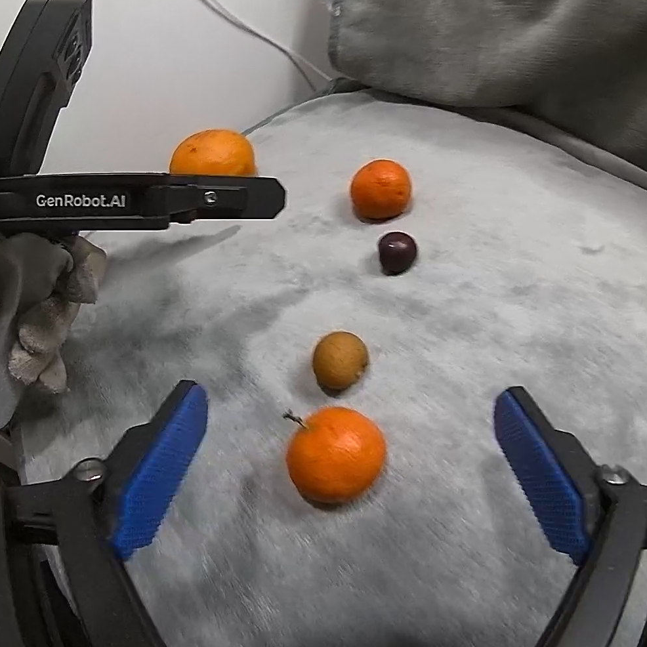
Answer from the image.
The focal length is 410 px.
The brown longan near (x=340, y=359) has a width of 1.0 inches.
The Euclidean distance from the stemmed mandarin near (x=335, y=453) to the brown longan near (x=340, y=359) measures 1.8 inches.
Given the brown longan near (x=340, y=359) and the stemmed mandarin near (x=335, y=453), the farther one from the lens is the brown longan.
